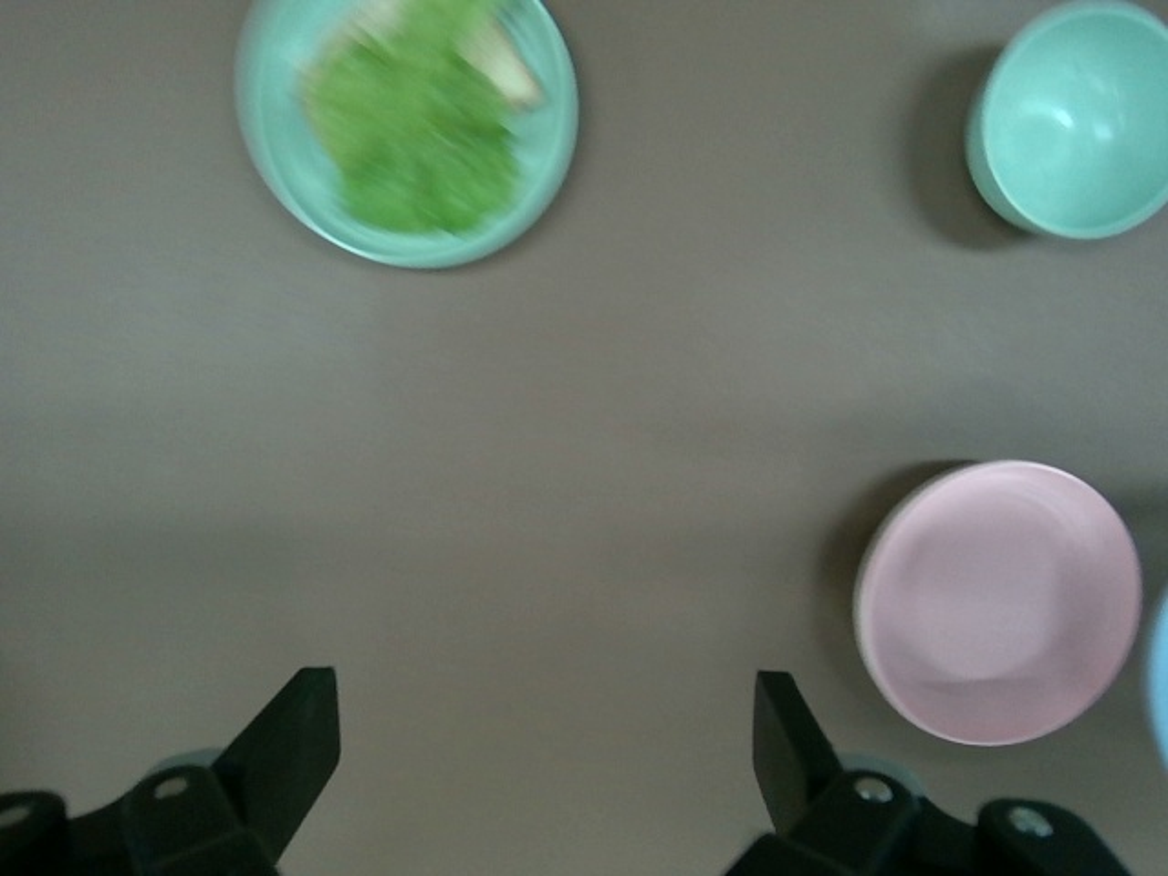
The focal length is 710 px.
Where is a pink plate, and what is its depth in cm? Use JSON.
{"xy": [995, 604], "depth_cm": 50.1}
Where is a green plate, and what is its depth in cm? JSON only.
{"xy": [407, 126], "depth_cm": 42.7}
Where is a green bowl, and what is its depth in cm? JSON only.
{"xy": [1075, 112], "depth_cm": 45.9}
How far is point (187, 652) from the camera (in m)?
0.485
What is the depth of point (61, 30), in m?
0.440
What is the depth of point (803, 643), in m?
0.508
